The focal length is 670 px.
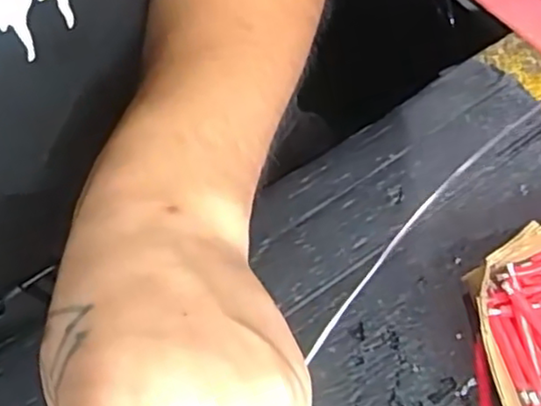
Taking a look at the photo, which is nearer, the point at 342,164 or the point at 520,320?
the point at 520,320

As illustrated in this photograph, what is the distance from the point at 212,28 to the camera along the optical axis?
0.267 meters

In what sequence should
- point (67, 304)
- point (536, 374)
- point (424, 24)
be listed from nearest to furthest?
point (67, 304) < point (536, 374) < point (424, 24)

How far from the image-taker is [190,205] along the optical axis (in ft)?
0.720

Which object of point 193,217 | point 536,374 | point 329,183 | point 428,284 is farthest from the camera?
point 329,183

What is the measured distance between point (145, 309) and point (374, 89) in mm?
543

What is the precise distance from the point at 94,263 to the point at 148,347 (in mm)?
38

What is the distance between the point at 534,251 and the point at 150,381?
0.712 feet

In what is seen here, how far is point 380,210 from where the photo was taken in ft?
1.174

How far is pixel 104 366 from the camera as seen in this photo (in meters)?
0.174

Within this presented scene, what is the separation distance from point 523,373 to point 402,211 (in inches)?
4.17

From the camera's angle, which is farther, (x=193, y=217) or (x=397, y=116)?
(x=397, y=116)

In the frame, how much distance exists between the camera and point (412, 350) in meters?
0.314

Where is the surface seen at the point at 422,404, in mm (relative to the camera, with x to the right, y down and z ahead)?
(71, 94, 301)

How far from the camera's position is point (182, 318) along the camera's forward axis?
186 mm

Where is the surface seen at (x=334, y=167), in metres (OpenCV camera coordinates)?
(0.036, -0.019, 0.372)

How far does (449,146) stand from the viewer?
380 millimetres

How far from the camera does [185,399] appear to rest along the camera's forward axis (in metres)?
0.167

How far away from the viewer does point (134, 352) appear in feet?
0.574

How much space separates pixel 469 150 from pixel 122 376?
0.267m

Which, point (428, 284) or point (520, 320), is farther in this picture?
point (428, 284)

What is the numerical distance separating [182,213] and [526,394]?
0.174m

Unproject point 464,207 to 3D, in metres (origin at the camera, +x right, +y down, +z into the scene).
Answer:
(0.106, 0.003, 0.359)
